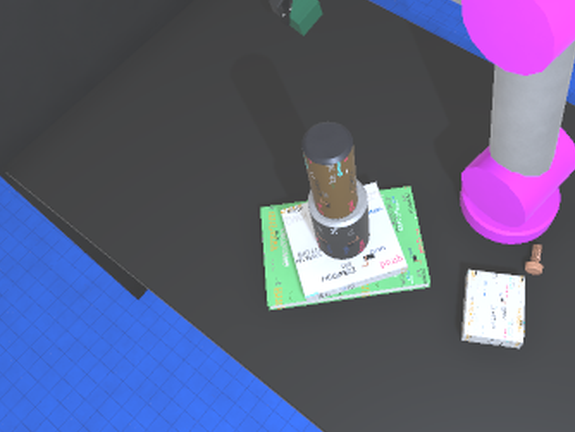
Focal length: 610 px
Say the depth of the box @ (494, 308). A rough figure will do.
0.78 metres
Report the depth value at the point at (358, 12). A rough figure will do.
1.08 metres
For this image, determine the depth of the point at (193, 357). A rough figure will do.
1.50 metres
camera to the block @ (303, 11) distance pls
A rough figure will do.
0.94 metres
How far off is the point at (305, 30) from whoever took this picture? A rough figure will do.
0.97 metres
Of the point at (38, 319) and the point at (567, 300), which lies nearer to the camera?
The point at (567, 300)
